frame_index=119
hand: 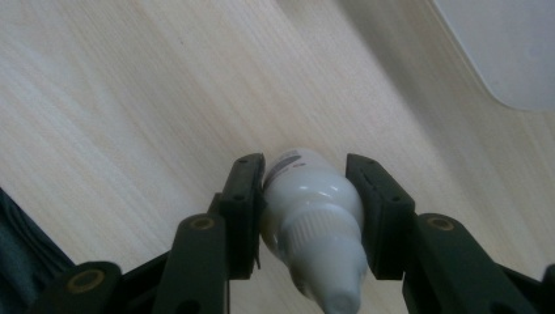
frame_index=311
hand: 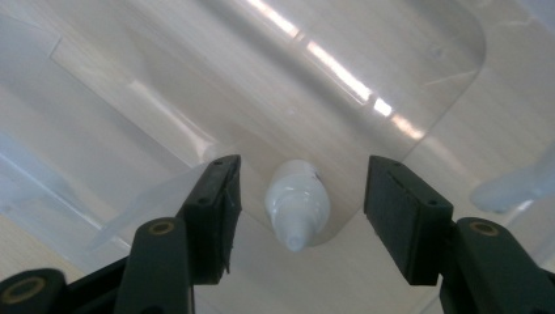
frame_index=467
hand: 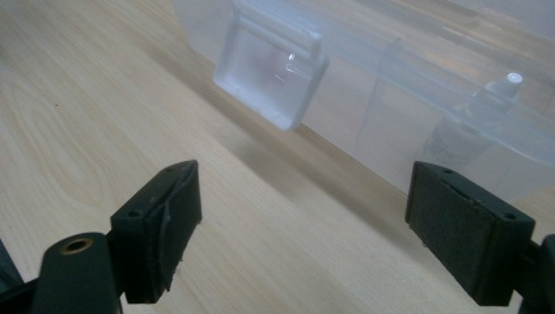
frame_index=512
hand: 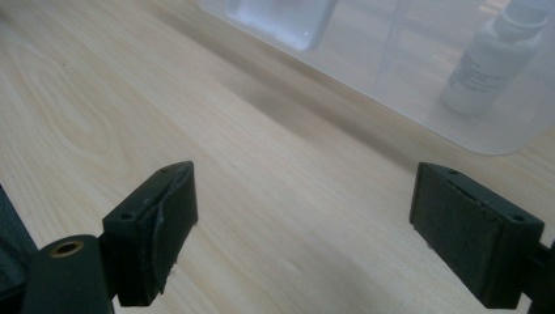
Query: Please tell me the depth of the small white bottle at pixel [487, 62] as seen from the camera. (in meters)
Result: Roughly 0.157 metres
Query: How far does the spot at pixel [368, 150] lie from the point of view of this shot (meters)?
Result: Roughly 0.181 metres
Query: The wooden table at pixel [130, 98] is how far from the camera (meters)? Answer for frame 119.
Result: Roughly 0.130 metres
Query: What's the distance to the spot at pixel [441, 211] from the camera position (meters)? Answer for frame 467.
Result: Roughly 0.082 metres
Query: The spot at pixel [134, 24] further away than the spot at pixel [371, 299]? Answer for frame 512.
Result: Yes
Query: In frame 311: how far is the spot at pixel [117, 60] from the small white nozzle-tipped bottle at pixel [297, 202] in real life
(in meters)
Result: Roughly 0.149 metres
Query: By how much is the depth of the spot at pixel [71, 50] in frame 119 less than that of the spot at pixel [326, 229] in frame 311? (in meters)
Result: 0.063 metres
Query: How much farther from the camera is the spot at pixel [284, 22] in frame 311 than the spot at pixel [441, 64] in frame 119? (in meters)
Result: 0.037 metres
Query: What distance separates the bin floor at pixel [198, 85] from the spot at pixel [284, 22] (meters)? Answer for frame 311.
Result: Roughly 0.065 metres
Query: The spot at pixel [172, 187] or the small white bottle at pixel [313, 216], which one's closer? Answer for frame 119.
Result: The small white bottle at pixel [313, 216]
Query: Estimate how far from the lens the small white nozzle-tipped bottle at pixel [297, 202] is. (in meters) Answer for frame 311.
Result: Roughly 0.118 metres
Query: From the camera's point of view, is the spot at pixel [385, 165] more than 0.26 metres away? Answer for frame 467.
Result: No
